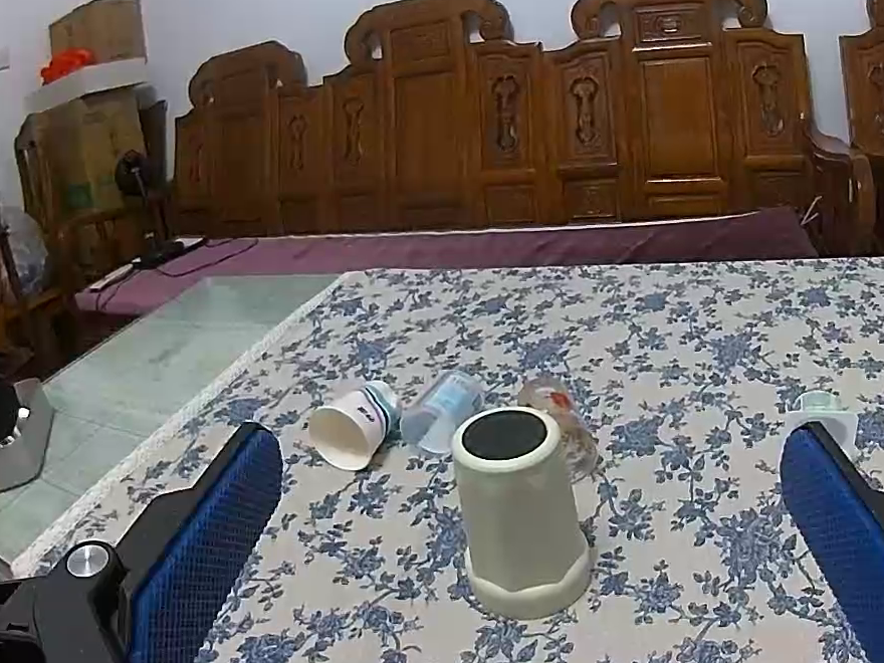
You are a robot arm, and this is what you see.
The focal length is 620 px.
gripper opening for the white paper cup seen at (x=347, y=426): 6 cm
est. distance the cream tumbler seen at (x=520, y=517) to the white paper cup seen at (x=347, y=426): 26 cm
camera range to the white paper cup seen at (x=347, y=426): 55 cm
